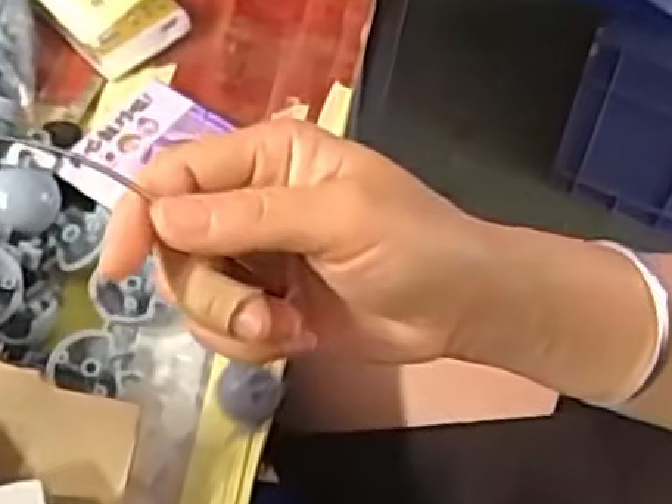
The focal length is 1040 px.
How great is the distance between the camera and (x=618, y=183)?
4.548 feet

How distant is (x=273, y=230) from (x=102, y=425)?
6.15 inches

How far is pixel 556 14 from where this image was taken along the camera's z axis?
1716mm

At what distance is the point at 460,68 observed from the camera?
1.754m

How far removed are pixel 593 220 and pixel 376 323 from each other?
1.226m

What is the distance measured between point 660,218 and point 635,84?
0.266 meters

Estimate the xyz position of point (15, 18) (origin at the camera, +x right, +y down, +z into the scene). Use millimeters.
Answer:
(-175, -128, 561)

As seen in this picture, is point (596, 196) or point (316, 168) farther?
point (596, 196)

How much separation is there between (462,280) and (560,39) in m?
1.503

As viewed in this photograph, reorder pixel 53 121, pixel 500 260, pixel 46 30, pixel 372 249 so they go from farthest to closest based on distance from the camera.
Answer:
pixel 46 30 > pixel 53 121 > pixel 500 260 > pixel 372 249

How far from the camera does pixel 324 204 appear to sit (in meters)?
0.305

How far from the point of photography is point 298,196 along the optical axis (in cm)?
30.4

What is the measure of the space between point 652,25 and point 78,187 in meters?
0.861

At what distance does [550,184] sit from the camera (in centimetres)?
146.6

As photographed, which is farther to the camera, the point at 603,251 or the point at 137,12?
the point at 137,12

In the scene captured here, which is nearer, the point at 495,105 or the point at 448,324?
the point at 448,324

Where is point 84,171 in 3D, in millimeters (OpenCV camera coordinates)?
(-125, -40, 511)

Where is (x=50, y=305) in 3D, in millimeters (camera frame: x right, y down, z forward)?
(-130, 24, 469)

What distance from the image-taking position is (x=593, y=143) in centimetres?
133.3

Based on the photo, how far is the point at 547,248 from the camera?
364mm

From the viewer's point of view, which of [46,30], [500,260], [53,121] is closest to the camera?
[500,260]

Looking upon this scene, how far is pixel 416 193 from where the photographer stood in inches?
12.78

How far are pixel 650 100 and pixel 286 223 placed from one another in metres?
1.036
